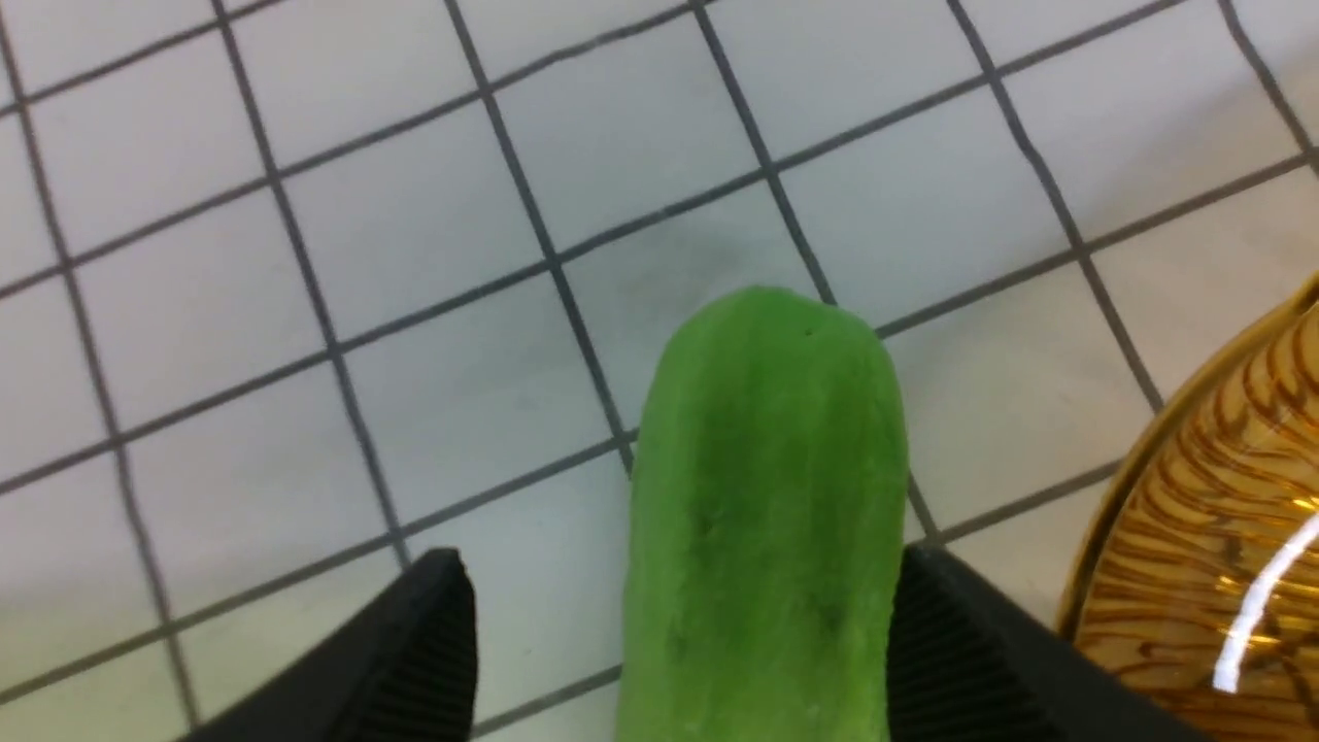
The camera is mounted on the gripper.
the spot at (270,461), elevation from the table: 0.0 centimeters
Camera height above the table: 17.5 centimeters
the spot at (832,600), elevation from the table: 3.9 centimeters
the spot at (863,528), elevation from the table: 3.8 centimeters
